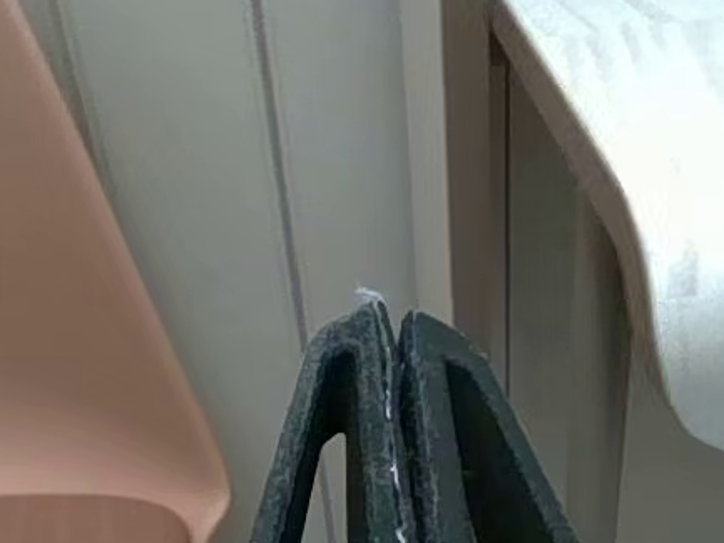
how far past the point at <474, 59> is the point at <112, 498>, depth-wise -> 19 cm
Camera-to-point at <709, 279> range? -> 25 cm
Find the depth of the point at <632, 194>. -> 26 cm
